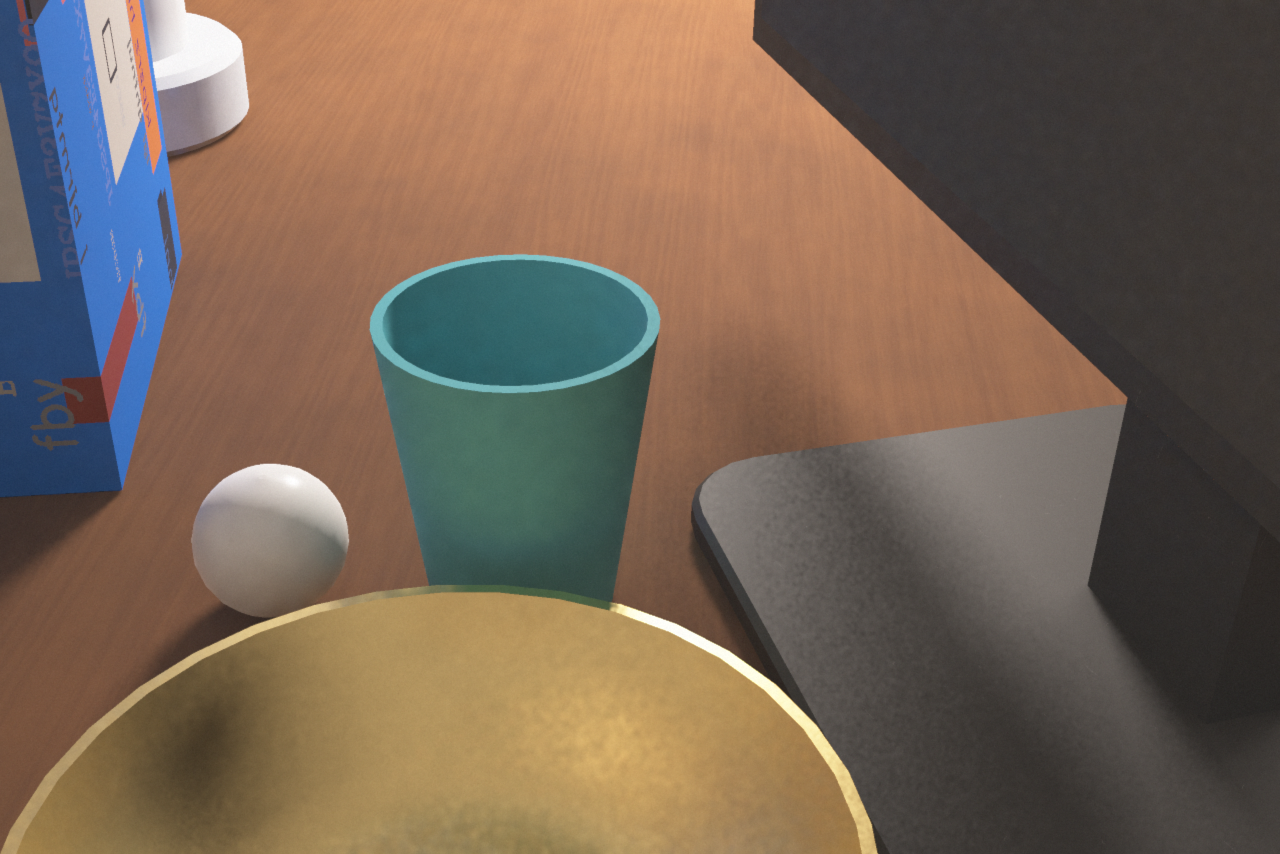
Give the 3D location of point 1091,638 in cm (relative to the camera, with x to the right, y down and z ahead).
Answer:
(11.4, 5.4, 40.0)

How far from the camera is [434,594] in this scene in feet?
1.22

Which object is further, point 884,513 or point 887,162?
point 887,162

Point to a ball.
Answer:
(270, 540)

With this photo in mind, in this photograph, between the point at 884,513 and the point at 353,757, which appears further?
the point at 884,513

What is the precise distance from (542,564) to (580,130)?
0.36 meters

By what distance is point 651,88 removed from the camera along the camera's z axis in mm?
756

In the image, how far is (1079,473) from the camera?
0.46 metres

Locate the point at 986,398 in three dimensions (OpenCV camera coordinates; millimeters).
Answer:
(114, -9, 518)

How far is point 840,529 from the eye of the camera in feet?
1.44

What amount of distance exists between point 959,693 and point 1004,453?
0.11 metres

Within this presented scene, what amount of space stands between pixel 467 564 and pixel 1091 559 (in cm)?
16.9

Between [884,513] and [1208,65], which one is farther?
[884,513]

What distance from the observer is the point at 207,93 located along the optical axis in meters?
0.67

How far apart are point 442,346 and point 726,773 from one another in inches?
5.41

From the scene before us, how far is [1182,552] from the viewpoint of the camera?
14.70 inches

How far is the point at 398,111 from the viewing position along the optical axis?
72.5 cm

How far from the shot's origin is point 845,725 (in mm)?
371
